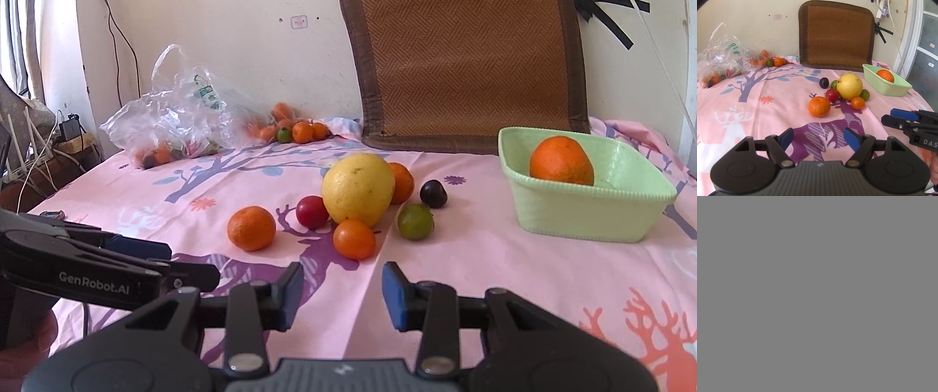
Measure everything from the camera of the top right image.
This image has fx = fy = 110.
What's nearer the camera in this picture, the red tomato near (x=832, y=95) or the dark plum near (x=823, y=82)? The red tomato
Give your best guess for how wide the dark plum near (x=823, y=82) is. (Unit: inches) 1.0 inches
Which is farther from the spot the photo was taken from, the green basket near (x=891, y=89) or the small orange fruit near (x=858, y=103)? The green basket
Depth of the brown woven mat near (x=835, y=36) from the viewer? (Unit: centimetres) 45.1 centimetres
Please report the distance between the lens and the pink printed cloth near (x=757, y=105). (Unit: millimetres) 208 millimetres
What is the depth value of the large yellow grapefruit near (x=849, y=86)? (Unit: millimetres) 233 millimetres
